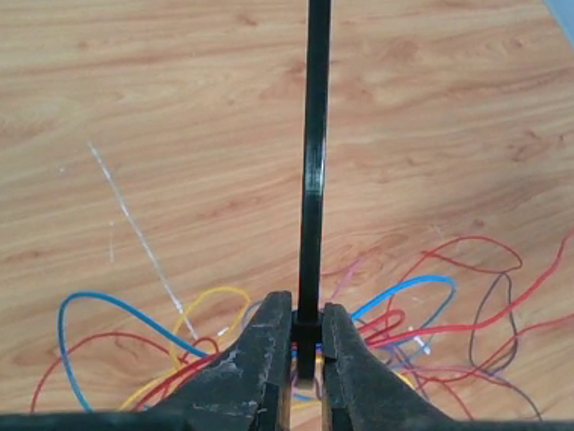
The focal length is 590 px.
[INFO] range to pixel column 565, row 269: 54.2 centimeters
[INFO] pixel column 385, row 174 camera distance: 52.2 centimeters
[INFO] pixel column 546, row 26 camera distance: 69.7 centimeters
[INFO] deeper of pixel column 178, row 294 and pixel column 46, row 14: pixel column 46, row 14
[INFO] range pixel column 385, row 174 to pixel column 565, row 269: 19.6 centimeters
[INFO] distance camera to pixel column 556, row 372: 49.0 centimeters
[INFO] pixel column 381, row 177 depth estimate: 51.8 centimeters
